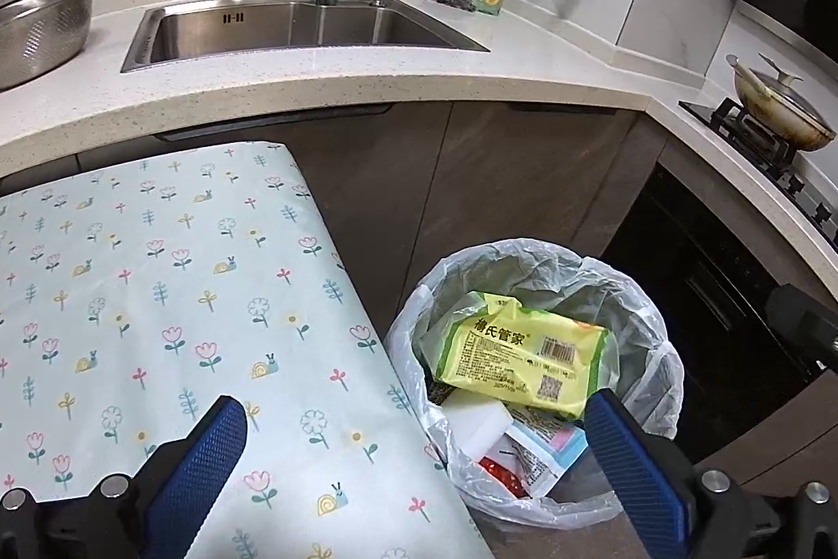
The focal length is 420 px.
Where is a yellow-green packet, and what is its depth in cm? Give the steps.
Location: (496, 348)
Opposite edges: (507, 401), (534, 309)
Size in the image = √((534 − 507)² + (401 − 309)²) = 96 px
Actual size ≈ 8.5 cm
Depth = focal length × actual size ÷ size in the image = 420 × 8.5 ÷ 96 = 37.2 cm
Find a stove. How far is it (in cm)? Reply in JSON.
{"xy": [757, 132], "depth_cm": 75.8}
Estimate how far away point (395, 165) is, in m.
0.613
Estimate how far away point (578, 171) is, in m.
0.858
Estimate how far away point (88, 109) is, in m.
0.331
